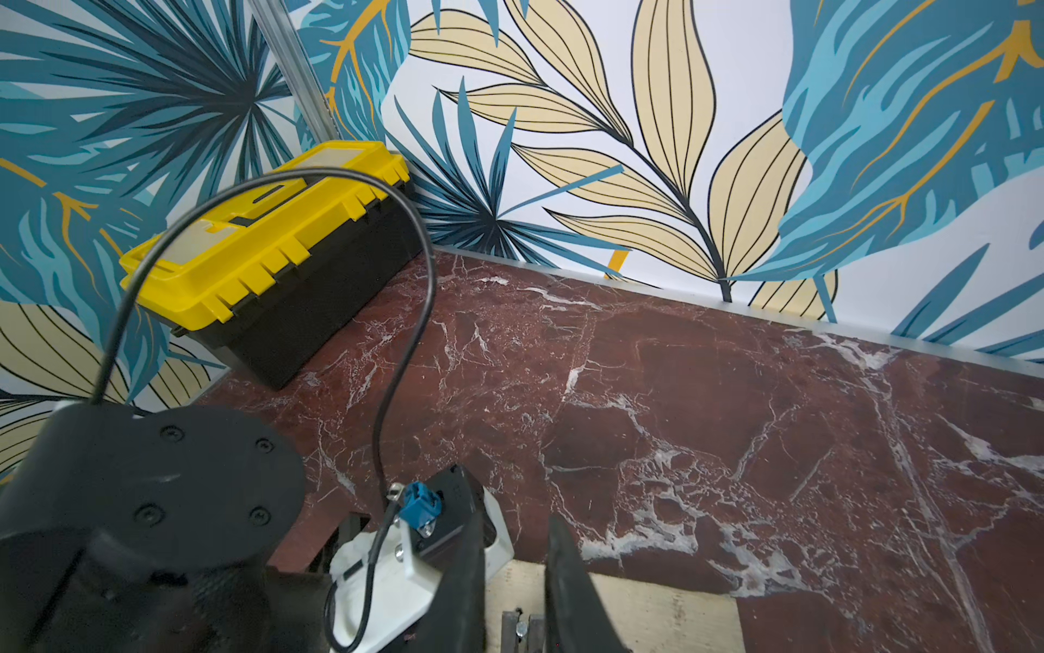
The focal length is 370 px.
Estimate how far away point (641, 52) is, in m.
0.373
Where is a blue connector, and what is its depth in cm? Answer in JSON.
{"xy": [422, 504], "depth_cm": 15.5}
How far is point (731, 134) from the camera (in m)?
0.379
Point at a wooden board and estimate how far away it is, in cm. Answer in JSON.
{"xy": [665, 620], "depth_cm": 23.7}
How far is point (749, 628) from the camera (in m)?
0.257
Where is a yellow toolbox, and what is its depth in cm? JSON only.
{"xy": [277, 266], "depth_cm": 43.2}
